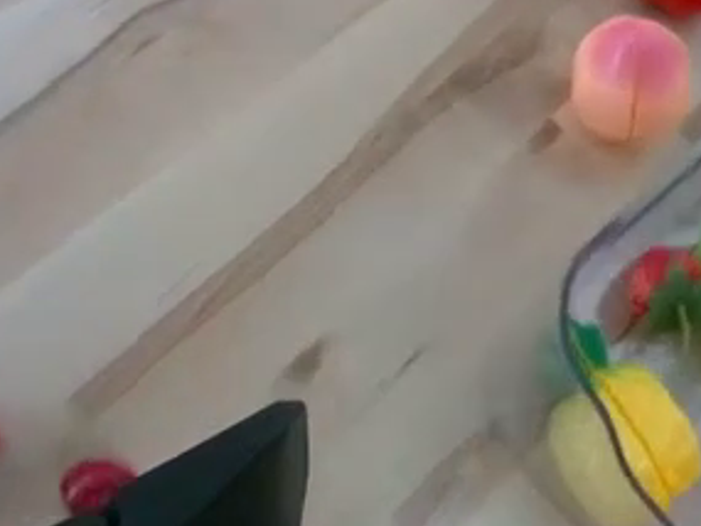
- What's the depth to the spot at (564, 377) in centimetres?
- About 30.8 cm from the camera.
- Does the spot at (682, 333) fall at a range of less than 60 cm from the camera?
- yes
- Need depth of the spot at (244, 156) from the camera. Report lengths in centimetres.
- Maybe 32.3 cm.
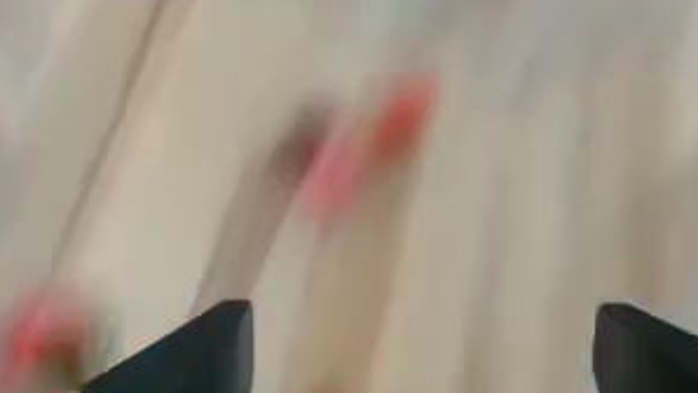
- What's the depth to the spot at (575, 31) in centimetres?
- About 40.1 cm from the camera.
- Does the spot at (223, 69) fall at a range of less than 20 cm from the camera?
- no
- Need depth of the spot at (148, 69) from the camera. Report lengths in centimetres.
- Maybe 29.7 cm.
